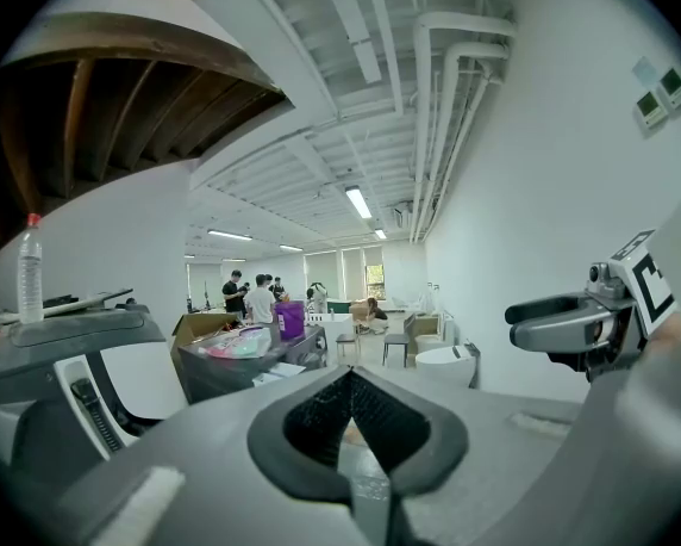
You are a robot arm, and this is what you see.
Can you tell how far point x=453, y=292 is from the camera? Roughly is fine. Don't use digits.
eight feet

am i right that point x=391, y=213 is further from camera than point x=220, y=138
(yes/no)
yes

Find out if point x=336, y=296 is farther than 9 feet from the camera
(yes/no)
yes

